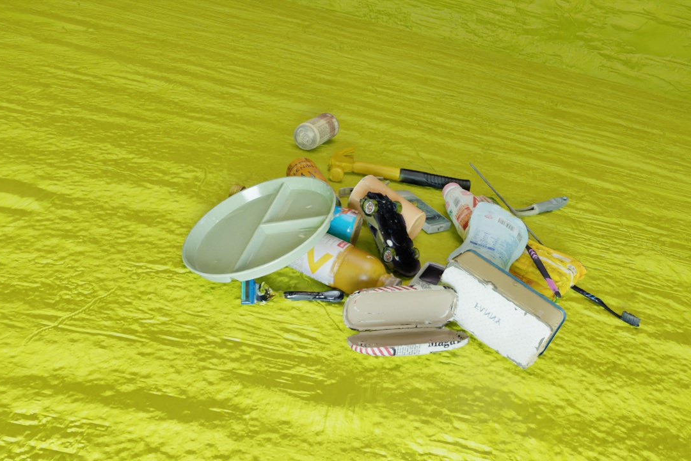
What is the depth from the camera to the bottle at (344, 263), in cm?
84.3
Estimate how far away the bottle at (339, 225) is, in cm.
95.0
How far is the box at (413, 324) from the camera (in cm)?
75.3
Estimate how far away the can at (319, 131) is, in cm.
129.1
